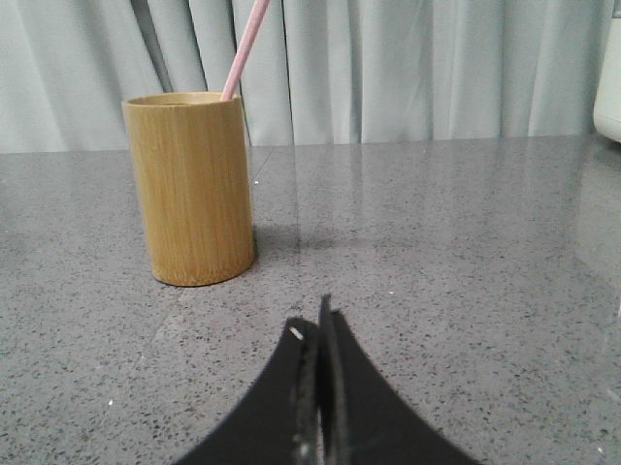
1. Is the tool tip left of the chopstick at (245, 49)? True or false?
False.
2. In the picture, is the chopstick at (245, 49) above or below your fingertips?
Above.
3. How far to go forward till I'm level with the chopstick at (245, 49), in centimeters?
About 23.1 centimeters.
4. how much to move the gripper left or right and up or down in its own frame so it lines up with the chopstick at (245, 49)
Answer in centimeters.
4.5 centimeters to the left, 6.6 centimeters up.
